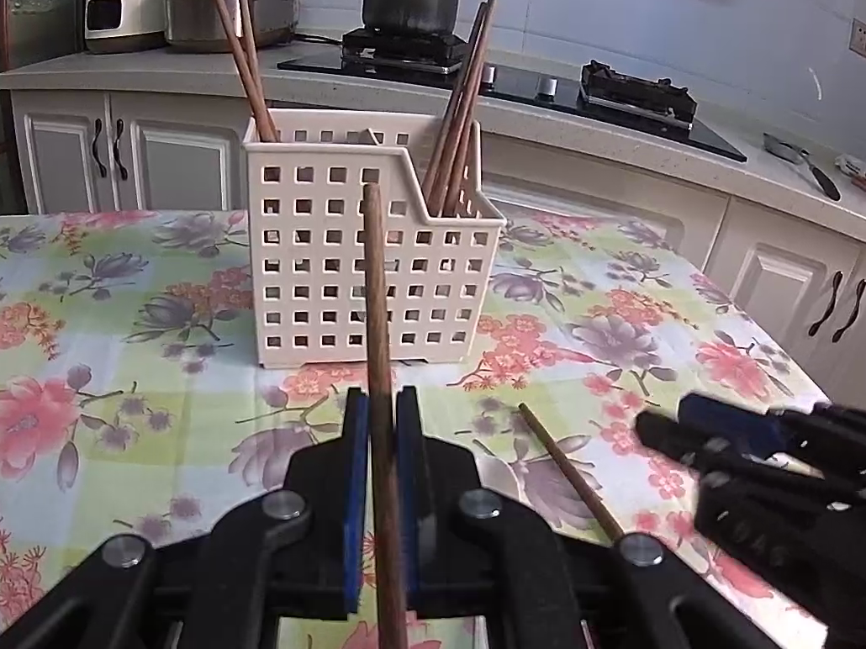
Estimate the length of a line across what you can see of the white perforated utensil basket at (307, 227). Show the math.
Actual size ≈ 14.1 cm
Edges: (250, 239), (500, 231)
Size in pixels = sqrt((500 - 250)^2 + (239 - 231)^2) = 250 px
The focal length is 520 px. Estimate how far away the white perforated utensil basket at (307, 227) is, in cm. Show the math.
Depth = focal length * actual size / size in pixels = 520 * 14.1 / 250 = 29.3 cm
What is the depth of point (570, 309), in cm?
42.1
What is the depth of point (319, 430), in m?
0.285
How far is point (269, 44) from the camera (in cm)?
109.8
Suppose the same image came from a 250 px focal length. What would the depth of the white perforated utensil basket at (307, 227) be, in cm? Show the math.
Depth = focal length * actual size / size in pixels = 250 * 14.1 / 250 = 14.1 cm
